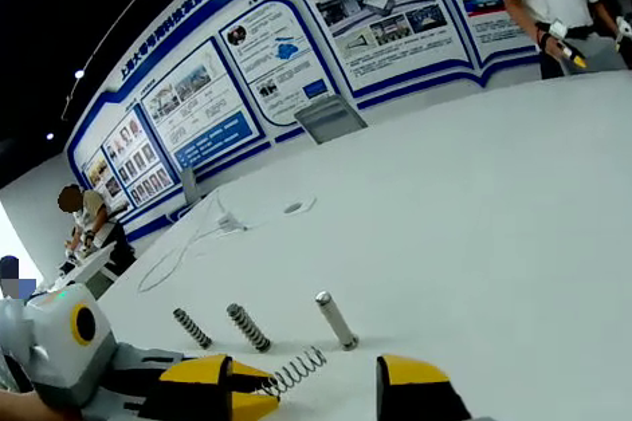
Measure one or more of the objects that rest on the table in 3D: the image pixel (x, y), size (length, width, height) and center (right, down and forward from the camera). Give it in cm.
metal pin: [325, 301]; [1.2, 0.5, 5.8]; [1.8, 8.7, 20.3] cm

